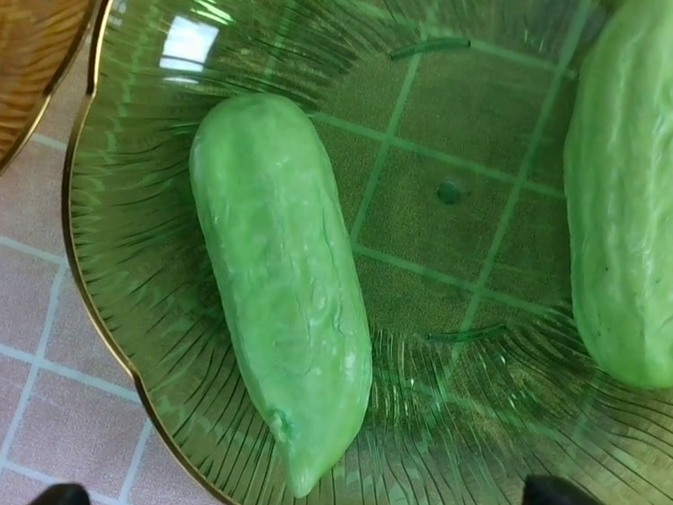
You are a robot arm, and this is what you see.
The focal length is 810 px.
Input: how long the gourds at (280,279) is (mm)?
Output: 119 millimeters
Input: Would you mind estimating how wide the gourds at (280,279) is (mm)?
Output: 44 millimeters
